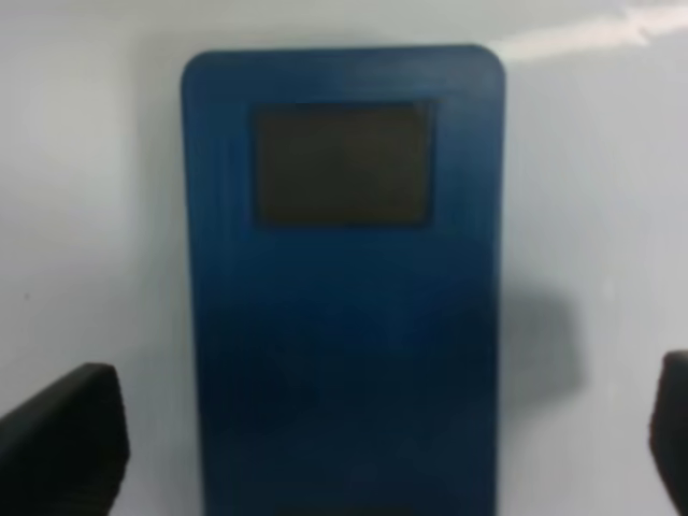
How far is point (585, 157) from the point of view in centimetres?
15.4

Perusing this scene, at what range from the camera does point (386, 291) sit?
14.2 cm

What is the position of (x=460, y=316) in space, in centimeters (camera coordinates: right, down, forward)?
(2.4, 1.2, 14.3)

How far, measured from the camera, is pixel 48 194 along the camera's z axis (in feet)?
0.511

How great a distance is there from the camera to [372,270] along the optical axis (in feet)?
0.463

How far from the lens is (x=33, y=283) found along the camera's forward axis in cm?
15.7

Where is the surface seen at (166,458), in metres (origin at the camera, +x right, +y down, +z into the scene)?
(-0.045, 0.048, 0.160)

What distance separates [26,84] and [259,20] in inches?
2.23

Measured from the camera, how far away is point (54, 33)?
0.153 meters

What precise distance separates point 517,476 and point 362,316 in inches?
2.27

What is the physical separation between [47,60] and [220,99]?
47 millimetres

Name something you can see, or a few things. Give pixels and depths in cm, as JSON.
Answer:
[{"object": "eraser", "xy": [344, 291], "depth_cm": 14.2}]

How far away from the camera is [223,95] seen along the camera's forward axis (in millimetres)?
139

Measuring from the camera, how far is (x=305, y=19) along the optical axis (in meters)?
0.151

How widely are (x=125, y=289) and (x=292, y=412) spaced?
5.1cm
